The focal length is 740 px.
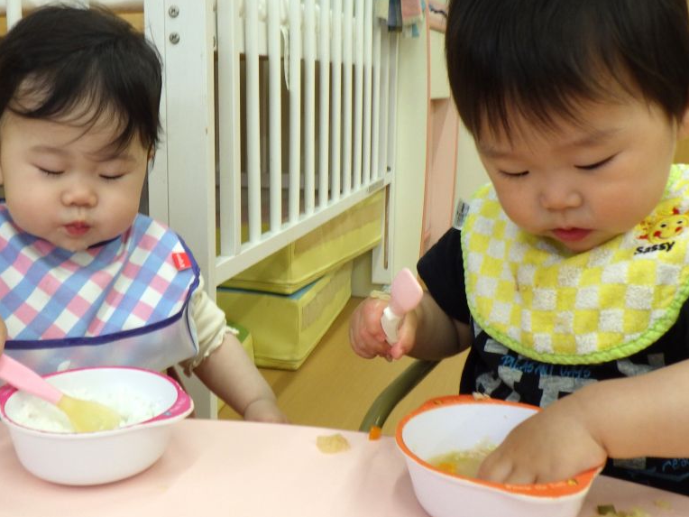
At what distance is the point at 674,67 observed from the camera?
0.57 metres

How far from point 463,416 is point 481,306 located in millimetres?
222

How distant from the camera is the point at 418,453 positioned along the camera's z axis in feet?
1.74

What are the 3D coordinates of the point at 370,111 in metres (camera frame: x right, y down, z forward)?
(0.08, -0.43, 2.16)

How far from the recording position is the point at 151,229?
3.03 ft

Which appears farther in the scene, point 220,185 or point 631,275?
point 220,185

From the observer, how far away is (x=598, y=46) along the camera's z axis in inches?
21.4

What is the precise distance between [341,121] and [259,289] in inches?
20.3

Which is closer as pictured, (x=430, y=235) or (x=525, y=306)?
(x=525, y=306)

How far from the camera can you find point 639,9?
548mm

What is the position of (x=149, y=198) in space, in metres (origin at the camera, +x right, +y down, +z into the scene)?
(-0.30, -0.09, 1.11)

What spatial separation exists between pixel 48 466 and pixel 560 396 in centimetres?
46

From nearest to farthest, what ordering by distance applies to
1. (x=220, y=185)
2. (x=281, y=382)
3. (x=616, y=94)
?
(x=616, y=94) → (x=220, y=185) → (x=281, y=382)

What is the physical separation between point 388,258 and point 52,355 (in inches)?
74.4

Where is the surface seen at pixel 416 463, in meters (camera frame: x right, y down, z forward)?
(0.04, 0.12, 0.45)

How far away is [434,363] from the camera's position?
81cm

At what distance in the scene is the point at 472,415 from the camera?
1.84 ft

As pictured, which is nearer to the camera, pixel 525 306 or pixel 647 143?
pixel 647 143

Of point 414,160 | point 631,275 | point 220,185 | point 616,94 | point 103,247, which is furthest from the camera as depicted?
point 414,160

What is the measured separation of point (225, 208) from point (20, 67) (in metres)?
0.52

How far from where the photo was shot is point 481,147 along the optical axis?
24.3 inches

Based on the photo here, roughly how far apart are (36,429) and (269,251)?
95cm

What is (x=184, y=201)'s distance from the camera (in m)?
1.10
